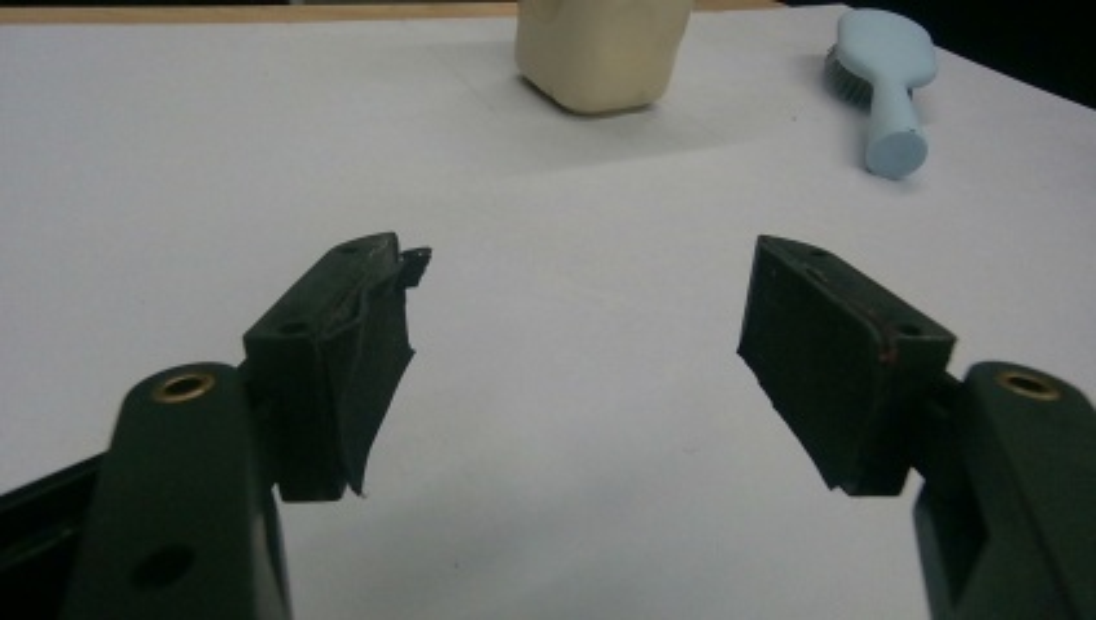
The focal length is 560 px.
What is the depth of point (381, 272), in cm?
9.5
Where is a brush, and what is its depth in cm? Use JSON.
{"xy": [880, 58], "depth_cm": 39.6}
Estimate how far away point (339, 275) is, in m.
0.090
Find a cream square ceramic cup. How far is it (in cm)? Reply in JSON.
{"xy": [595, 47], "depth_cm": 30.1}
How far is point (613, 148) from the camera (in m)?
0.313
